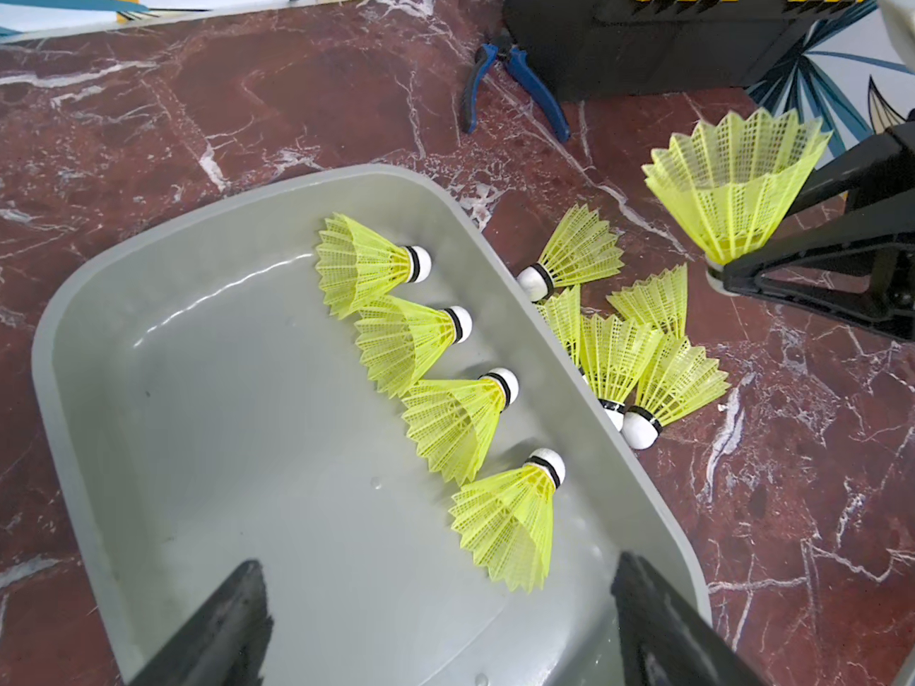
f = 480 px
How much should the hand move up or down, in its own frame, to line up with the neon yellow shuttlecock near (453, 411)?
The TCP, moving up or down in the gripper frame to center on the neon yellow shuttlecock near (453, 411), needs to go 9.8 centimetres down.
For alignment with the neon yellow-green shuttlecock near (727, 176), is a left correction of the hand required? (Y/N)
N
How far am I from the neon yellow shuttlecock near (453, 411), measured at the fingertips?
From the fingertips, the distance to the neon yellow shuttlecock near (453, 411) comes to 20.0 centimetres.
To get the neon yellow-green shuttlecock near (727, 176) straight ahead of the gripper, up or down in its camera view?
From the wrist cam's viewpoint, getting the tool on the neon yellow-green shuttlecock near (727, 176) means going up.
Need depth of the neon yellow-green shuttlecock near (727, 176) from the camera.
Relative to the camera, the neon yellow-green shuttlecock near (727, 176) sits at a depth of 22.2 centimetres.
